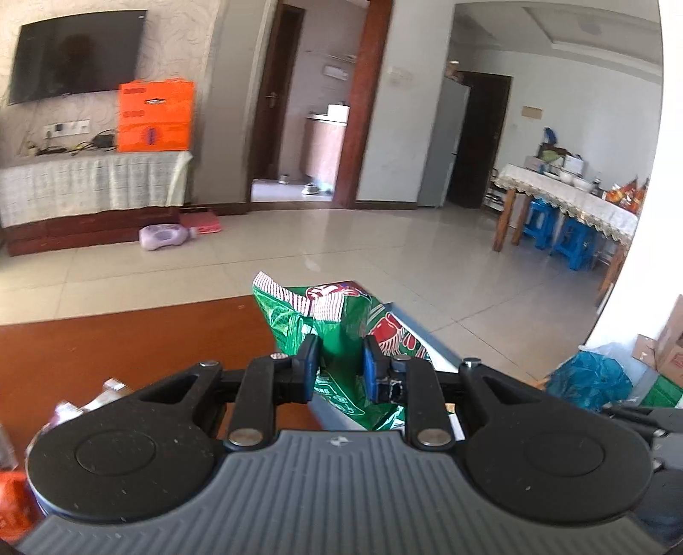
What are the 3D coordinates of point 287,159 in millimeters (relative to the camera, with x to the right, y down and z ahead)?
(-637, -1291, 3605)

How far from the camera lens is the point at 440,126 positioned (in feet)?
9.909

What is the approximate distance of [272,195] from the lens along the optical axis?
9.504ft

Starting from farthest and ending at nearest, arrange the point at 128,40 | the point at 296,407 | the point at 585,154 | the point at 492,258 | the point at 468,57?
the point at 468,57 → the point at 585,154 → the point at 492,258 → the point at 128,40 → the point at 296,407

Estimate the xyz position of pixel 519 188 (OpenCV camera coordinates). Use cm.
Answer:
(144.2, -64.3, 220.4)

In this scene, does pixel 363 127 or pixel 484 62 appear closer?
pixel 363 127

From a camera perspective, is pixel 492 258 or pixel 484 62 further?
pixel 484 62

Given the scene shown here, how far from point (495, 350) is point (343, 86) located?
3.517 meters

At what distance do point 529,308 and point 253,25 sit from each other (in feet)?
8.415

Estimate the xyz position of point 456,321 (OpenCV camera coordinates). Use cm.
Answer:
(54.9, 25.4, 142.0)

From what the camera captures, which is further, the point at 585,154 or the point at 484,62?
the point at 484,62

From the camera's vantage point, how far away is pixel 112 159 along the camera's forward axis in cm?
126.6

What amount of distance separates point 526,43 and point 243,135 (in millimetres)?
3845

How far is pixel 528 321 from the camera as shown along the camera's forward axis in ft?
4.972

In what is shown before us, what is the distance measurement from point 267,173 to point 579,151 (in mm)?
3911

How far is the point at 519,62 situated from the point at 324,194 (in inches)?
135.64

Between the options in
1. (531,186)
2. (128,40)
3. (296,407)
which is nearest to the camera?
(296,407)

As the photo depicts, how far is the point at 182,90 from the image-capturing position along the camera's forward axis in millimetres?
1284

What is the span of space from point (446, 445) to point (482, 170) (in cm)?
466.0

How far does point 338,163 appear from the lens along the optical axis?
2848 mm

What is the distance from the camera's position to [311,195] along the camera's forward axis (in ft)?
10.272

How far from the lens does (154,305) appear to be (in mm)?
1114

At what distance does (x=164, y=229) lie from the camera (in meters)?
1.549
